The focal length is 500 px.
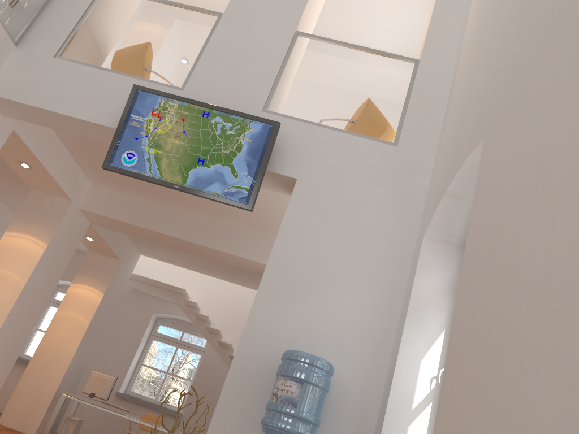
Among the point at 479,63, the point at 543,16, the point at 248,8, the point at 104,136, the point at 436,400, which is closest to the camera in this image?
the point at 543,16

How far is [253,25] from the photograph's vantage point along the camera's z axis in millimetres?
5218

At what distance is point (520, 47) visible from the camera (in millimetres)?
2438

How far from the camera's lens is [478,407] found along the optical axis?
5.27 feet

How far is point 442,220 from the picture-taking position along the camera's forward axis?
12.0 feet

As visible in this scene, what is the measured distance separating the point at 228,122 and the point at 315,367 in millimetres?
2233

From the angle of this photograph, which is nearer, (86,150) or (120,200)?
(86,150)

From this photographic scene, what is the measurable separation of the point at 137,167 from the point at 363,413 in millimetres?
2723

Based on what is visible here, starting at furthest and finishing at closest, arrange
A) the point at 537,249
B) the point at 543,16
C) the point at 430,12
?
the point at 430,12 → the point at 543,16 → the point at 537,249

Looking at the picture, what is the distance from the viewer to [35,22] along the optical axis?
522 centimetres

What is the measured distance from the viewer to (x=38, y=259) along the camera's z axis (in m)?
6.46

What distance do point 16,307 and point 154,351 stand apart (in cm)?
621

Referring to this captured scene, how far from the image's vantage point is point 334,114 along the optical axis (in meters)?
4.75

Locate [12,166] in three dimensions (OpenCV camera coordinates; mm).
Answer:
(-3515, -635, 6368)

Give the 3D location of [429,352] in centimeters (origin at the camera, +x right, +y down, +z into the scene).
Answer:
(97, 94, 346)

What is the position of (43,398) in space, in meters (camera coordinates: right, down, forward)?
(-3.84, 2.83, 7.83)

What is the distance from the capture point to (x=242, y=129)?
14.3 feet

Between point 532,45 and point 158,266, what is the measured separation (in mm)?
9625

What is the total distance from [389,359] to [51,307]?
950cm

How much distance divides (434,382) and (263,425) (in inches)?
46.4

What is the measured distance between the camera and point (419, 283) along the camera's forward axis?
3.68m

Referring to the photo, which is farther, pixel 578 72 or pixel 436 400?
pixel 436 400

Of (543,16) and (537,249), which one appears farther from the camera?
(543,16)
